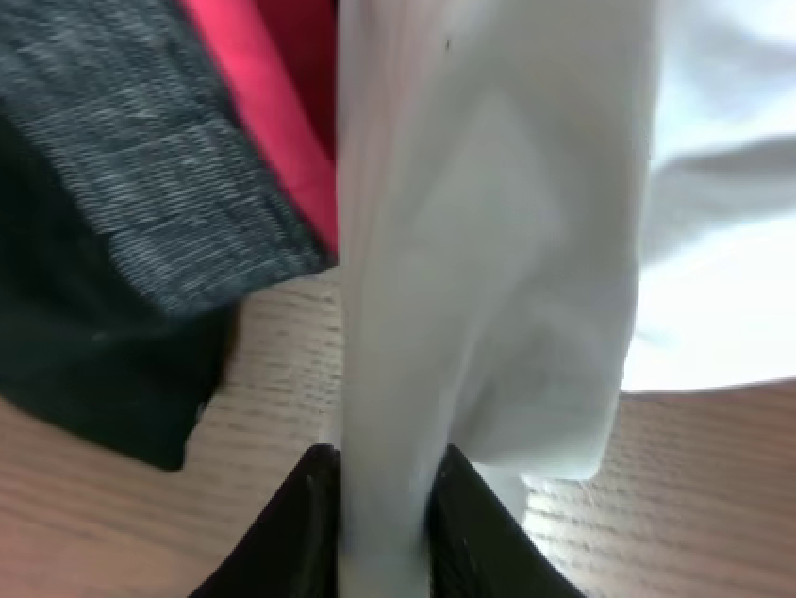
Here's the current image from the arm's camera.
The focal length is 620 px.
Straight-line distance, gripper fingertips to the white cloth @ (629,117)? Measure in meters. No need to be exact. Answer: About 0.09 m straight-line.
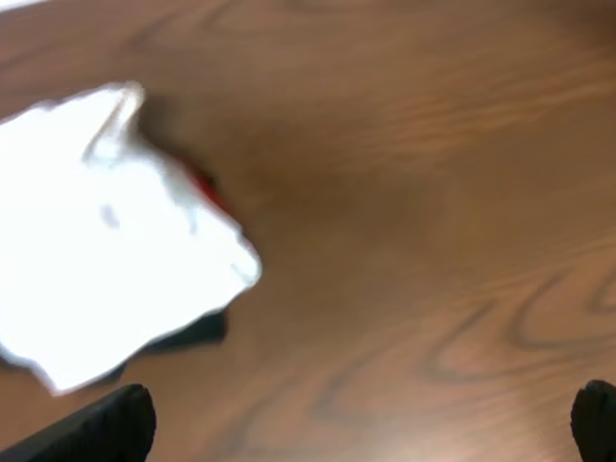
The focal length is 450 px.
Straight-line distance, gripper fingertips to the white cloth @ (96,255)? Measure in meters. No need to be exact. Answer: About 0.31 m straight-line.
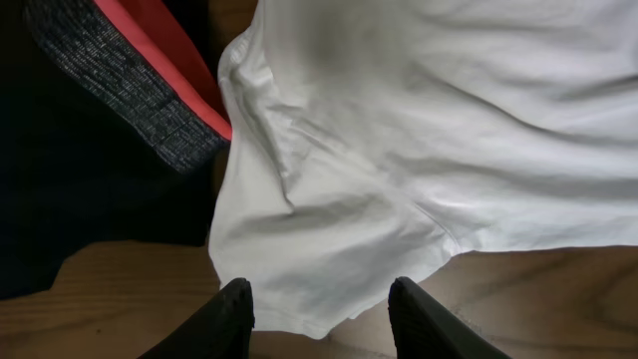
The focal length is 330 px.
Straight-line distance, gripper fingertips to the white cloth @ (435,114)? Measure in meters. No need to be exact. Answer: About 0.17 m straight-line.
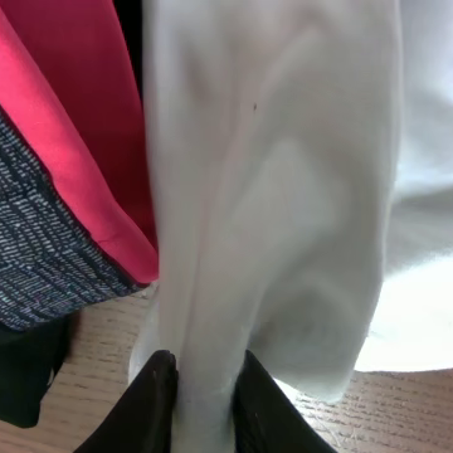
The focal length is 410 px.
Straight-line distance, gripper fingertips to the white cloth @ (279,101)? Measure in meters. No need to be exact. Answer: About 0.08 m straight-line.
